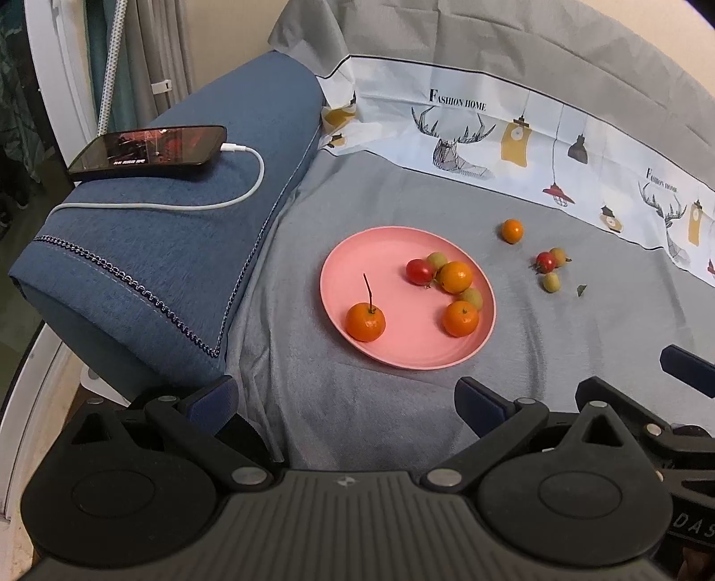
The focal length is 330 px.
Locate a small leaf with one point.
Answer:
[581,290]

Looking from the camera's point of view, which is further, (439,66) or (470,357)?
(439,66)

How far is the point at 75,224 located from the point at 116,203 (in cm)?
3.9

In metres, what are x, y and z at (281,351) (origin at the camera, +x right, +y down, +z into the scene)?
(-0.064, 0.049, 0.311)

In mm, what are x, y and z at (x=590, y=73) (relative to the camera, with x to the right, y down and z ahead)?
(534, -501, 456)

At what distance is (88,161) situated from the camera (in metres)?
0.226

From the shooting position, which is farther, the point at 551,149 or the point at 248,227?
the point at 551,149

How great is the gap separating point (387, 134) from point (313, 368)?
0.502m

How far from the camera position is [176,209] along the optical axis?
0.228 m

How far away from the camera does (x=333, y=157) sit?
545mm

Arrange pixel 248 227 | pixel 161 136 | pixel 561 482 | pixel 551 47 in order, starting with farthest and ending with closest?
pixel 551 47 → pixel 248 227 → pixel 161 136 → pixel 561 482

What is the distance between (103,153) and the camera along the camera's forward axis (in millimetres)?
236

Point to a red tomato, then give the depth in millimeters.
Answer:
(419, 271), 375 millimeters

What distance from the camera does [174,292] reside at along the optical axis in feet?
0.724

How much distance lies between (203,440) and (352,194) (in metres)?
0.450

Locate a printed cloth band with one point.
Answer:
[514,133]

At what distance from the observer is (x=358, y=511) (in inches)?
2.00

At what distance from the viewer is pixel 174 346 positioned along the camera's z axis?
21.7 centimetres

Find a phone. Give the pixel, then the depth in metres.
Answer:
(150, 149), 0.245 metres

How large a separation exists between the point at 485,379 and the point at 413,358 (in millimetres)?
82

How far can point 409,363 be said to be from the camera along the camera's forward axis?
32.4cm

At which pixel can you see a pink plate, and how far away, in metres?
[384, 263], 0.400 metres
